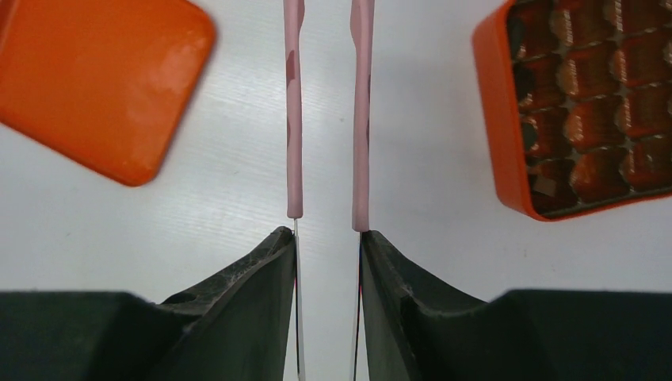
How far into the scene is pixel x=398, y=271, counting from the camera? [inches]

Around 3.6 inches

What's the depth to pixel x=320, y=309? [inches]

Around 14.2 inches

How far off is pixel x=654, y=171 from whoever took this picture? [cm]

Around 28.3 centimetres

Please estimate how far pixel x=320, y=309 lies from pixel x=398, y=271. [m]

Around 0.292 metres

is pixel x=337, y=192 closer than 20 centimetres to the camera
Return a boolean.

False

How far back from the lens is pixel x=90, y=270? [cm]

Around 36.2 centimetres

